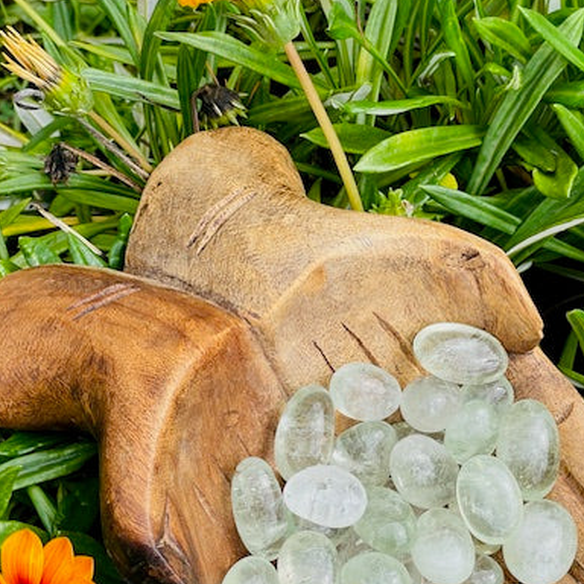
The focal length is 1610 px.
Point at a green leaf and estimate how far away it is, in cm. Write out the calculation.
Pixel: (520, 104)
Edges: (467, 189), (581, 9)
Span in the image = sqrt((581 - 467)^2 + (189 - 9)^2) = 213 px
Actual span: about 7.5 cm
Distance = focal length * actual span / span in the image = 1610 * 7.5 / 213 = 56.7 cm
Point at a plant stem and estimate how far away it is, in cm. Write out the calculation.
Pixel: (324, 126)
Edges: (289, 41), (362, 210)
Span in the image = sqrt((362 - 289)^2 + (210 - 41)^2) = 184 px
Actual span: about 6.1 cm
Distance = focal length * actual span / span in the image = 1610 * 6.1 / 184 = 53.4 cm
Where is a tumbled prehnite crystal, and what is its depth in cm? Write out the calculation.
Pixel: (259, 508)
Edges: (248, 458), (271, 558)
Span in the image = sqrt((271 - 248)^2 + (558 - 458)^2) = 103 px
Actual span: about 3.3 cm
Distance = focal length * actual span / span in the image = 1610 * 3.3 / 103 = 51.6 cm
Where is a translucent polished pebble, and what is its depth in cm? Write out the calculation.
Pixel: (460, 353)
Edges: (412, 342), (507, 364)
Span in the image = sqrt((507 - 412)^2 + (364 - 342)^2) = 98 px
Actual span: about 3.1 cm
Distance = focal length * actual span / span in the image = 1610 * 3.1 / 98 = 50.9 cm
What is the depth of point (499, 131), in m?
0.571
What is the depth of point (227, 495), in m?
0.520
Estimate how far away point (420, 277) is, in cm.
52.2
